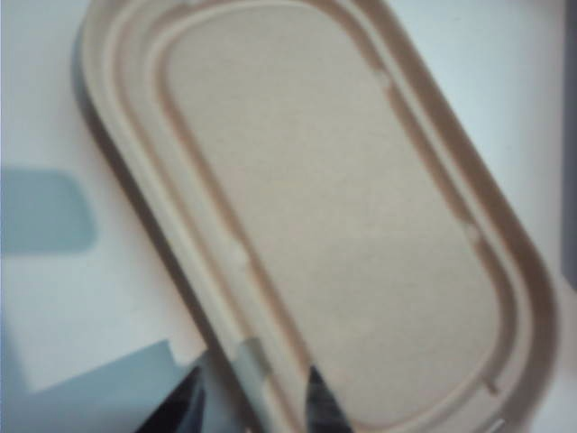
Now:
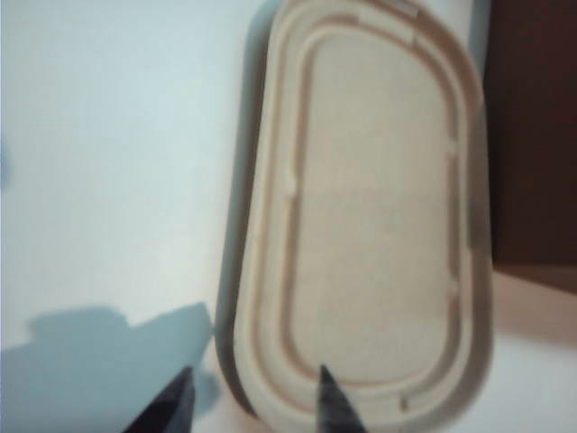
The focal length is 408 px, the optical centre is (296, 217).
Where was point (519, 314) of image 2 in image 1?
out of view
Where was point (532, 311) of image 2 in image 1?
out of view
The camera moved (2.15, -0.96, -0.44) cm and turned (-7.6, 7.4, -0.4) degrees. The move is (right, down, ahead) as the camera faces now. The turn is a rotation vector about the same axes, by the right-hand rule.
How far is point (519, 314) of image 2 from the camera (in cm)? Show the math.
In image 1: out of view, so can't triangulate
Depth ≈ 23.4 cm
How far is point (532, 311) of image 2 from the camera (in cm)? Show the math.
In image 1: out of view, so can't triangulate
Depth ≈ 24.0 cm
